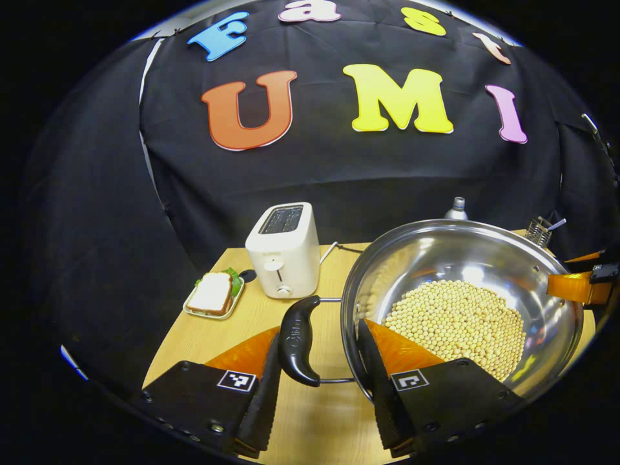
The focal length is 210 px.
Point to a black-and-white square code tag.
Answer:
[236,380]

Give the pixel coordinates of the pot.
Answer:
[433, 254]

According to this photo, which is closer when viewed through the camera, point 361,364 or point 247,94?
point 361,364

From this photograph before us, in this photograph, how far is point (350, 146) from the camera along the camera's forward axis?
0.54 metres

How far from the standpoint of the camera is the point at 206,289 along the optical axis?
398 millimetres

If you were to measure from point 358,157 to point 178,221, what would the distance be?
0.65m

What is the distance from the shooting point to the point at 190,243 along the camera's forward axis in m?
0.67

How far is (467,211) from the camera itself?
0.59 metres

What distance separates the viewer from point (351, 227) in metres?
0.66

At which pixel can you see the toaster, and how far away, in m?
[283, 258], 0.350 m

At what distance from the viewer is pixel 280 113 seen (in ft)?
1.62

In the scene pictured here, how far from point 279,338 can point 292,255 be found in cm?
23.8

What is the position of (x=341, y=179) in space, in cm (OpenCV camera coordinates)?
(9.0, -17.8, 58.4)

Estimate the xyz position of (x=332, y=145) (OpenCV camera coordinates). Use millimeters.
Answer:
(60, -282, 539)

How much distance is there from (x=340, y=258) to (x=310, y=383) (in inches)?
16.74

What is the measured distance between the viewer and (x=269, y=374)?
7.6cm

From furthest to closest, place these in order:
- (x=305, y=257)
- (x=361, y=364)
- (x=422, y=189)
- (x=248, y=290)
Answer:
1. (x=422, y=189)
2. (x=248, y=290)
3. (x=305, y=257)
4. (x=361, y=364)

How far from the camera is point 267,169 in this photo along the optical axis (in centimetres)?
57.1

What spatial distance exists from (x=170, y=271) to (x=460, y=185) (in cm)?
106.3

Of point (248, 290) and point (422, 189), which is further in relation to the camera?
point (422, 189)
